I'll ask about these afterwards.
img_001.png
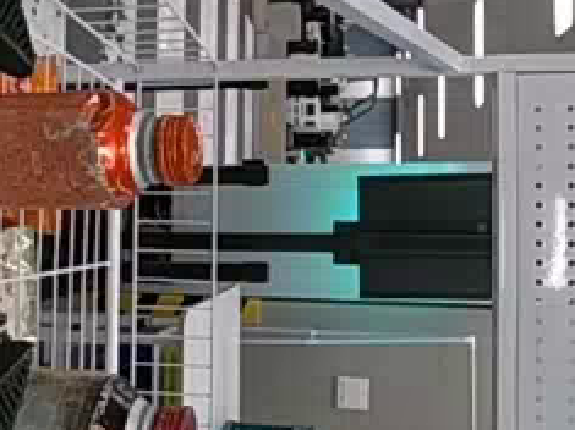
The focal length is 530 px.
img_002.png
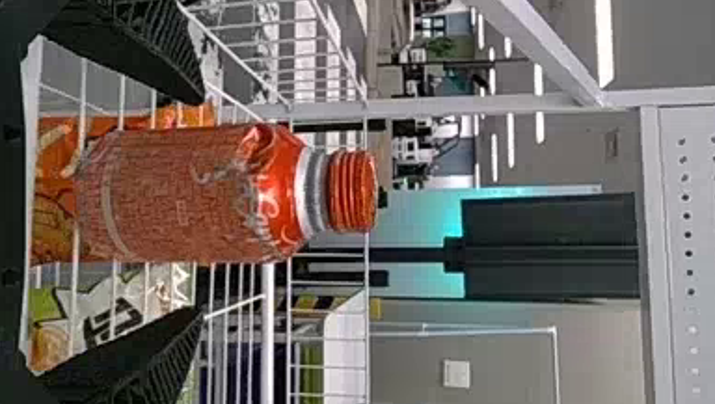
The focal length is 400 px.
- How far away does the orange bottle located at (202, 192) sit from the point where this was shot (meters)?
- 0.16 m.
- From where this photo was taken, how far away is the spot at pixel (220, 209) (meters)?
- 0.16 m.
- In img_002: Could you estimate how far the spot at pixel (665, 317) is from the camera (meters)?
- 0.33 m.
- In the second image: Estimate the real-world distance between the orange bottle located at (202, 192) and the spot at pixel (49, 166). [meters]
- 0.33 m.
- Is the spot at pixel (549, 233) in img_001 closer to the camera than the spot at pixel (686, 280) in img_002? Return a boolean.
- False
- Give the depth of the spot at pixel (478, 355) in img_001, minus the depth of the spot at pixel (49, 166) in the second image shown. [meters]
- 1.68 m.
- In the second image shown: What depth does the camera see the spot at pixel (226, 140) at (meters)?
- 0.17 m.
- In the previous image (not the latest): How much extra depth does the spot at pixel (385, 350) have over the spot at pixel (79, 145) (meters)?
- 1.83 m.
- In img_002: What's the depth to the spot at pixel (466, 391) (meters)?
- 1.91 m.
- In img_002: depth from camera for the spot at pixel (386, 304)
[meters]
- 2.05 m.
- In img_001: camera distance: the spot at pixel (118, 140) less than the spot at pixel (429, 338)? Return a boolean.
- True
